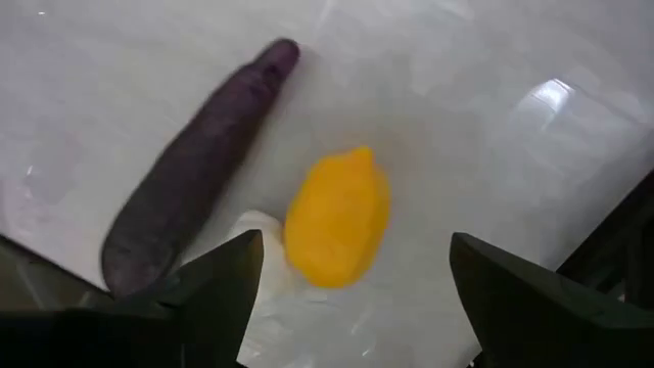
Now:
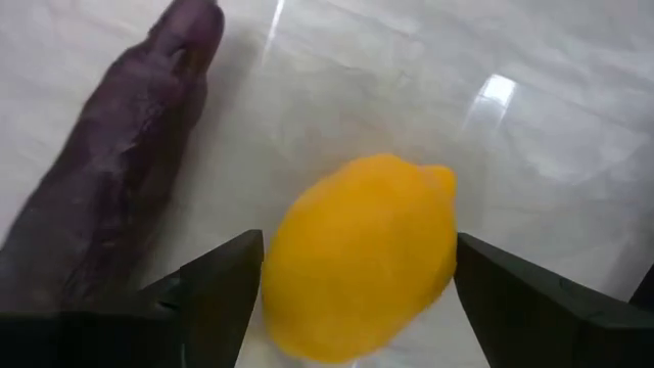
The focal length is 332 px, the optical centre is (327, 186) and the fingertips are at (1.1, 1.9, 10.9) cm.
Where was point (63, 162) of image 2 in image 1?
[184, 136]
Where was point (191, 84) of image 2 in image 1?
[274, 90]
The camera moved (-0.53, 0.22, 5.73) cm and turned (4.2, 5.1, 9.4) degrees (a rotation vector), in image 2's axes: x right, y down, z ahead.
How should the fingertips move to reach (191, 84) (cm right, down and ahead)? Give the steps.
In image 1: (274, 90)
Lens distortion: small
Without the rotation = (274, 90) rotated by (-4.2, -5.1, -9.4) degrees = (231, 126)
Disparity in y = 126 − 84 = 42 px
Pixels from centre = 126 − 186 = -60 px
Depth = (focal length × move down − pixels from centre × move ahead) / disparity = (332 × 0.22 − (-60) × 5.73) / 42 = (73.04 − (-343.8)) / 42 = 416.84 / 42 = 9.9 cm
Right of the camera = (x − centre x) × depth / focal length = (191 − 327) × 9.9 / 332 = -4.1 cm
Down from the camera = (y − centre y) × depth / focal length = (84 − 186) × 9.9 / 332 = -3.0 cm
Offset = (right, down, depth) − fingertips = (-4.1, -3.0, 9.9) − (1.1, 1.9, 10.9) = (-5.2, -4.9, -1.0) cm
If I closed now, would that point be between the fingertips? no
